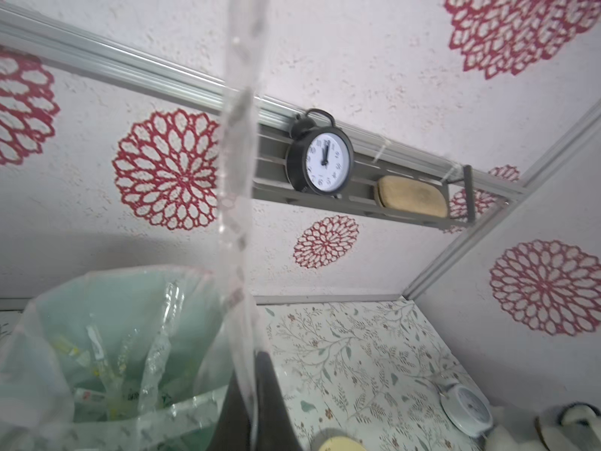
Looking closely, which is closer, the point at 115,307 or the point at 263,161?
the point at 115,307

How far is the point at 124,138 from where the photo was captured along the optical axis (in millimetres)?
317

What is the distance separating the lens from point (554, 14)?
0.456 metres

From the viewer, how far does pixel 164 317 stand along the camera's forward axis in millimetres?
256

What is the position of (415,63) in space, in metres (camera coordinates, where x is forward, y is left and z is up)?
(0.412, -0.167, 0.229)

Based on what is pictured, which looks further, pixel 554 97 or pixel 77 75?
pixel 554 97

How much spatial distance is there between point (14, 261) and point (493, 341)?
1118 millimetres

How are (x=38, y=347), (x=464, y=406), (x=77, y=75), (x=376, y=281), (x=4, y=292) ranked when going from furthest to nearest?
(x=376, y=281), (x=464, y=406), (x=4, y=292), (x=77, y=75), (x=38, y=347)

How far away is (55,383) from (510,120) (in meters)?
0.806

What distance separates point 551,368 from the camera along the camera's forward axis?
705 mm

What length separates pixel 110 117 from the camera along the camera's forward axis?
0.296 metres

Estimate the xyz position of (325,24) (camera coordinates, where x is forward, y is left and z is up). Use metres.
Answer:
(0.328, -0.028, 0.239)

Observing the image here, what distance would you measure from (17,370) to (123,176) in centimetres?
26.5

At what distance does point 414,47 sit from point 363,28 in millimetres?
92

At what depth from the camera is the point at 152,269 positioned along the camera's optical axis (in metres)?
0.245

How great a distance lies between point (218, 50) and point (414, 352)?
0.787m

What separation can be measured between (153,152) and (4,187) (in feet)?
0.687

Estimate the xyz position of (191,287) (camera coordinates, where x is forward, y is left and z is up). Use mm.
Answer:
(265, 122, -64)

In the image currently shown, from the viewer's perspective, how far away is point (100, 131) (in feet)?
0.987

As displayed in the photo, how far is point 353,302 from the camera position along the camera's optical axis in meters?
0.772

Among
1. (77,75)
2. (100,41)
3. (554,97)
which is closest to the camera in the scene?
(100,41)

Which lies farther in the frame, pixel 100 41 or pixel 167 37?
pixel 167 37

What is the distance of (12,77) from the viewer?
0.764 ft
